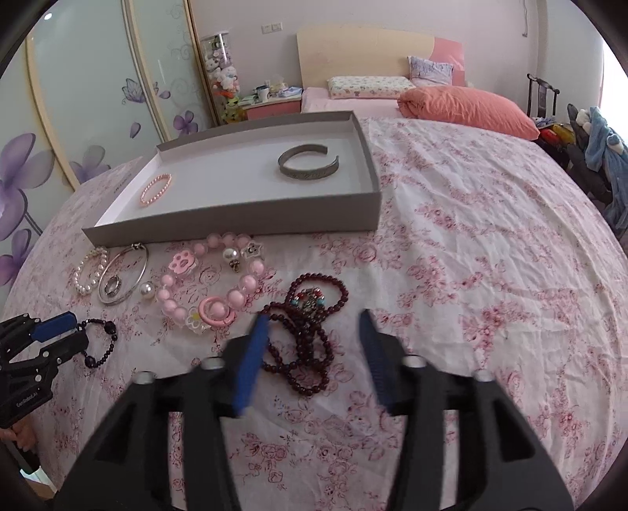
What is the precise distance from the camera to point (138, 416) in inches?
1.73

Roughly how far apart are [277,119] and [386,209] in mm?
217

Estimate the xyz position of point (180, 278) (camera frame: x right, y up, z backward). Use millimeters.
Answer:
(-101, -17, -164)

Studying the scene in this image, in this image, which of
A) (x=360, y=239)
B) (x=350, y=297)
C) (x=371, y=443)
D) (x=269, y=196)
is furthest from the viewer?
(x=269, y=196)

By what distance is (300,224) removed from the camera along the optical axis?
0.573 ft

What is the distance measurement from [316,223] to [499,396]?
0.152 m

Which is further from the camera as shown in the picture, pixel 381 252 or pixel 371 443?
pixel 381 252

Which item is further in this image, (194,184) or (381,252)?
(194,184)

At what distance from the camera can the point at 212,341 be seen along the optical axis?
133mm

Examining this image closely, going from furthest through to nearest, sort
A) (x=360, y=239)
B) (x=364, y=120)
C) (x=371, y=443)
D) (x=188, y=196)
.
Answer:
1. (x=364, y=120)
2. (x=188, y=196)
3. (x=360, y=239)
4. (x=371, y=443)

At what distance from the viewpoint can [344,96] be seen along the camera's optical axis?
1.403 meters

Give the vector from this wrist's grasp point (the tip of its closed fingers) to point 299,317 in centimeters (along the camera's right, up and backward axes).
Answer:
(-0.9, 0.1, -0.6)

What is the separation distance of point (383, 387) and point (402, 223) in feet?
0.450

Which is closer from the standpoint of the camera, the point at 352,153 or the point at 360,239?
the point at 360,239

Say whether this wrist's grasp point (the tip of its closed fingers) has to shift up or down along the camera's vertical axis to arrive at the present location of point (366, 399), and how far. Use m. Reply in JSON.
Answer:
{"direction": "down", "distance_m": 0.036}

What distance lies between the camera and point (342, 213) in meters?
0.165

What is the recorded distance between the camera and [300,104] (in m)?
1.603

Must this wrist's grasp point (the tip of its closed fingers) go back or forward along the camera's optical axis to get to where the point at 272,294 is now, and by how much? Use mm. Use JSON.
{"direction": "forward", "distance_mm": 23}

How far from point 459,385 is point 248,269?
0.137 meters

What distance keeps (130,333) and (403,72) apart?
7.581 feet

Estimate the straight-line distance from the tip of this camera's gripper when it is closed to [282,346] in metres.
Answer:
0.024

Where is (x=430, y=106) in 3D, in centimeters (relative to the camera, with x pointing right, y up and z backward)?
(50.4, 64.1, -81.2)

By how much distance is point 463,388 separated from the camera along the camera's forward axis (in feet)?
0.202

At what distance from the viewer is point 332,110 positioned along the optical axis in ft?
4.184

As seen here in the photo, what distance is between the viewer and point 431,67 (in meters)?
1.362

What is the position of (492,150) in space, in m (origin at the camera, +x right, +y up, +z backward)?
(0.274, 0.160, -0.269)

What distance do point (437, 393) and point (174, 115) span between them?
193.8 centimetres
